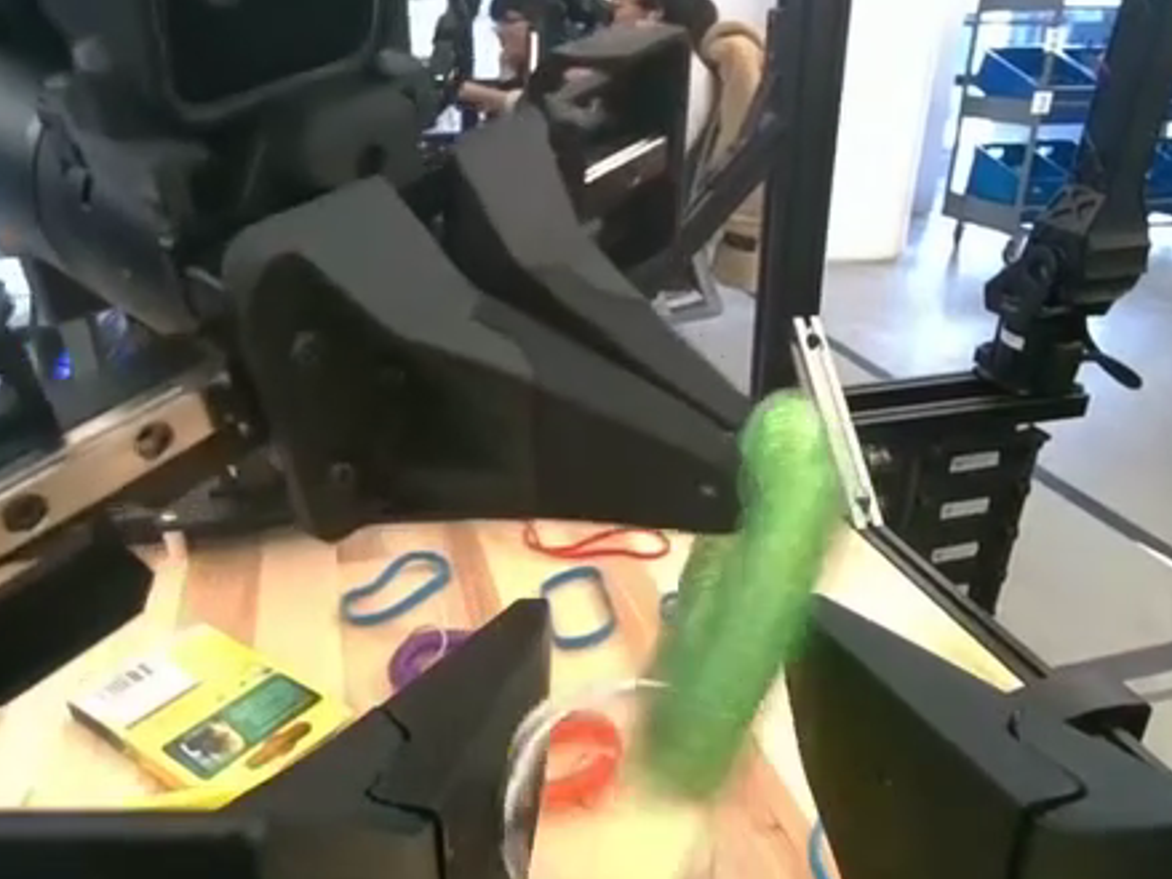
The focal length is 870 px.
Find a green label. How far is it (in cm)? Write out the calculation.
Location: (257, 714)
Edges: (182, 765), (298, 684)
Apparent size = sqrt((298 - 182)**2 + (765 - 684)**2) = 141 px
Real size ~ 6.0 cm
Depth = focal length * real size / apparent size = 870 * 6.0 / 141 = 37.0 cm
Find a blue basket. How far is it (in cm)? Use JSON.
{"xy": [1010, 73], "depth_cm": 376.6}
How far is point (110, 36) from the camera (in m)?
0.137
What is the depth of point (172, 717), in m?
0.390
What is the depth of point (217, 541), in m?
0.541
